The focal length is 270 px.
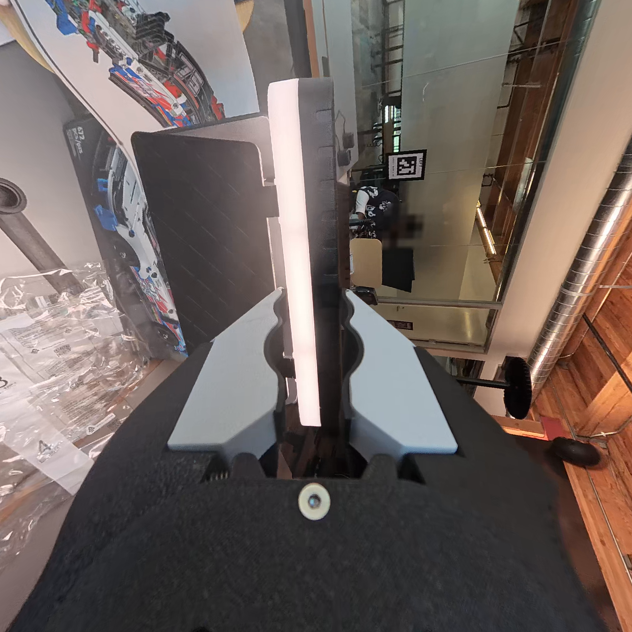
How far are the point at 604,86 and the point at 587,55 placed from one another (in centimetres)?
30.4

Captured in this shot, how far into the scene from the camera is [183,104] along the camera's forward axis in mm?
308

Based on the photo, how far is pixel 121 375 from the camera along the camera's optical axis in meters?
0.47

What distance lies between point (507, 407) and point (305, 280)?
7.414 feet

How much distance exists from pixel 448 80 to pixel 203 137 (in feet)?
11.92

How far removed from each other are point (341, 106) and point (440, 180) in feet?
7.22

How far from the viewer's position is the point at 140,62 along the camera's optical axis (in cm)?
27.2

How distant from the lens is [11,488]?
33.2 centimetres

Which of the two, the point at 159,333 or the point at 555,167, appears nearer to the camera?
the point at 159,333

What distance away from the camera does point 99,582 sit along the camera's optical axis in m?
0.04

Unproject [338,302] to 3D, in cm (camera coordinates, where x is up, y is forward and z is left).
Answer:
(0.7, 14.5, -1.2)

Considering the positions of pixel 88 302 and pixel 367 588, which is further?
pixel 88 302

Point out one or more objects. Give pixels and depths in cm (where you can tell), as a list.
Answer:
- lit light panel [299,239]: 13.5 cm
- seated person [378,208]

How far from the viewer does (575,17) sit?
2.30 m

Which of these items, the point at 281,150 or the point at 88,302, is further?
the point at 88,302

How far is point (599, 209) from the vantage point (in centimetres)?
219.8

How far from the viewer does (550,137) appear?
2671 mm

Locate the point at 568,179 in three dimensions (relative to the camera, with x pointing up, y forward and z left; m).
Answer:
(1.402, 2.730, -2.598)
